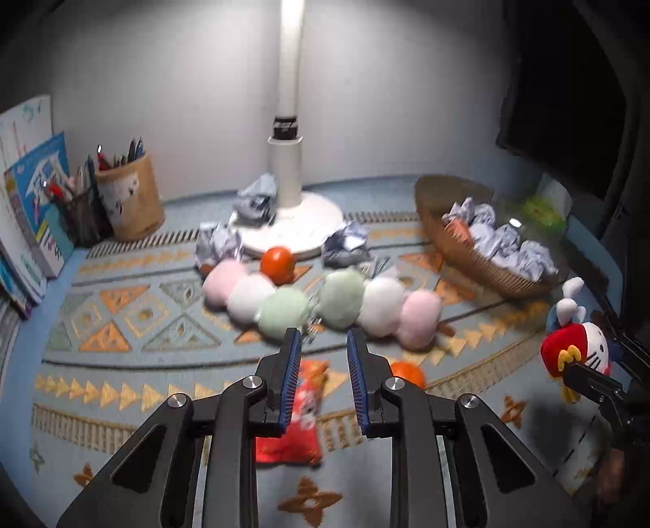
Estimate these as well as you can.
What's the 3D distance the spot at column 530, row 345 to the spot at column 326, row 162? It comes to 42.0 cm.
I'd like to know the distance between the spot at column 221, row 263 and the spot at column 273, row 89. 27.2 cm or so.
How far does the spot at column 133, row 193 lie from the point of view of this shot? It's 26.6 cm away.
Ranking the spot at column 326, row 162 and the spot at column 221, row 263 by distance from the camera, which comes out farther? Farther: the spot at column 326, row 162
